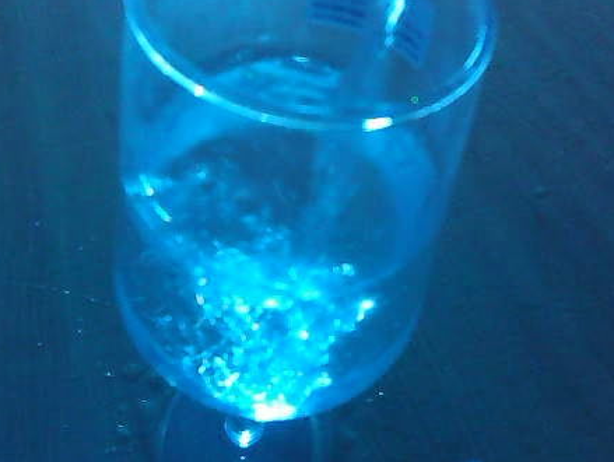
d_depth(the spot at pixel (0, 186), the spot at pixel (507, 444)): 0.04 m
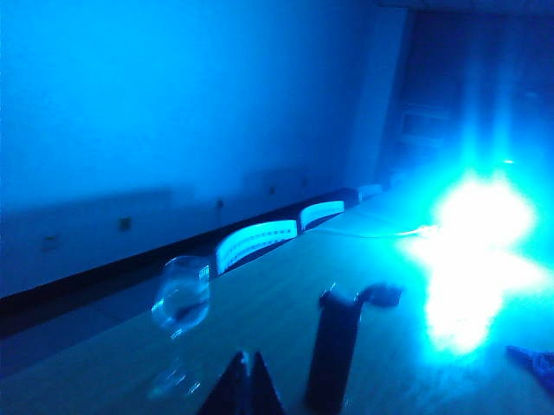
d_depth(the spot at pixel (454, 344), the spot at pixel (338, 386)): 0.27 m
